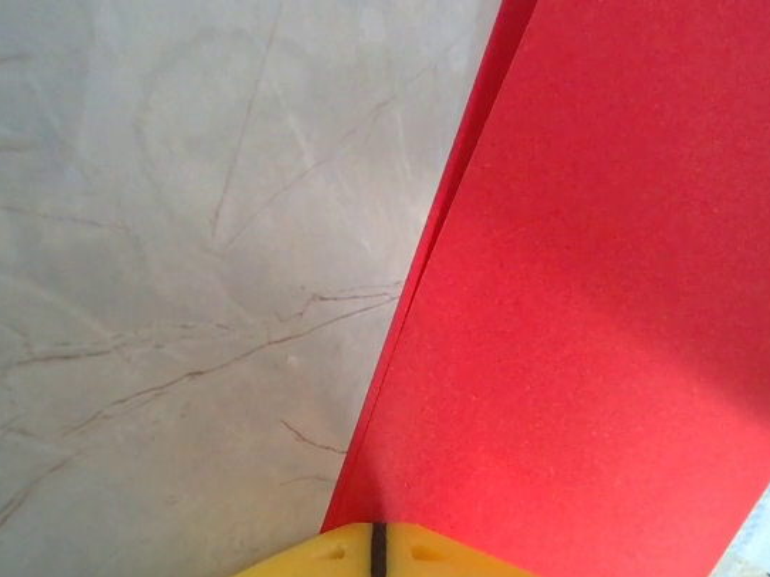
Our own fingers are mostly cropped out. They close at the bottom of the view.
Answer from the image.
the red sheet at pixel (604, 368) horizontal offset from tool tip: Right by 0.039 m.
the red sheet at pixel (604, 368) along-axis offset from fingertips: 0.016 m.
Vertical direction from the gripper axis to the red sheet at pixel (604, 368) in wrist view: Up.
